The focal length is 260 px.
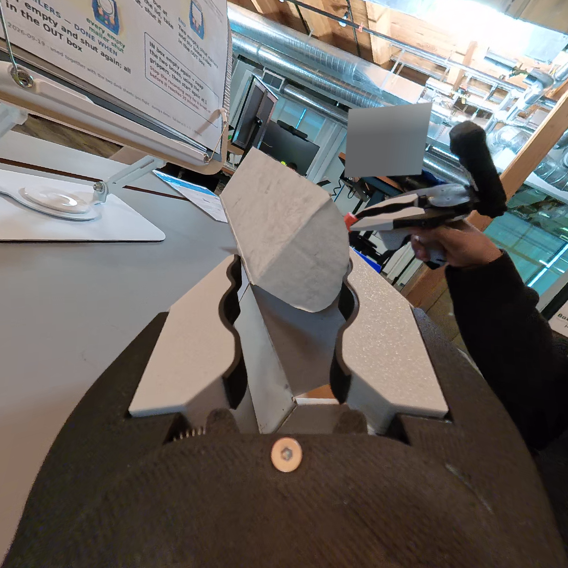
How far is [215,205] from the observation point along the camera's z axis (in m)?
0.761

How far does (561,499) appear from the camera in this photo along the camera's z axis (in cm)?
22.8

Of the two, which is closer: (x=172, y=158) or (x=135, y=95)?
(x=135, y=95)

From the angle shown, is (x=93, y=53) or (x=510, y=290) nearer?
(x=93, y=53)

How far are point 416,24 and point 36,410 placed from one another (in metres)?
5.046

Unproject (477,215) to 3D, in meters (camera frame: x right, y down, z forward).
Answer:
(1.872, -0.663, 2.406)

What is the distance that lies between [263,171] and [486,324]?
392mm

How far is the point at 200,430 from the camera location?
2.70 inches

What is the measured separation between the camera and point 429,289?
270.2 centimetres

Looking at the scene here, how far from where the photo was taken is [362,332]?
0.083 metres

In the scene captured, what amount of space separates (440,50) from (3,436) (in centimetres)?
520.5

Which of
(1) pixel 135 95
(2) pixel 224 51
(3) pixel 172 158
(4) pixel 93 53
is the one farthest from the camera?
(2) pixel 224 51

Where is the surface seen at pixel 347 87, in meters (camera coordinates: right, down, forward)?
(1.218, -3.759, 4.792)

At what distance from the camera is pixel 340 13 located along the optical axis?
12.939ft

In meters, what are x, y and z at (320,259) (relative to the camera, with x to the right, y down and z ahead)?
(0.017, -0.011, 0.115)

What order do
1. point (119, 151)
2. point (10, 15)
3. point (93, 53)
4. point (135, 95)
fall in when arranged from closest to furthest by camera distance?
point (10, 15), point (93, 53), point (135, 95), point (119, 151)

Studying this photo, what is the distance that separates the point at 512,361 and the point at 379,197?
5.240 feet

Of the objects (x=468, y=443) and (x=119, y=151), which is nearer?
(x=468, y=443)

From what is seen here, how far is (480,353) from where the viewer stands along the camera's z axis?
38.3 centimetres

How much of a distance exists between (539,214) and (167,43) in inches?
265.17

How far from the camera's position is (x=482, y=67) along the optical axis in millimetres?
3085

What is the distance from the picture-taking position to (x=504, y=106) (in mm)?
3114

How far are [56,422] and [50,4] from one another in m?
0.286
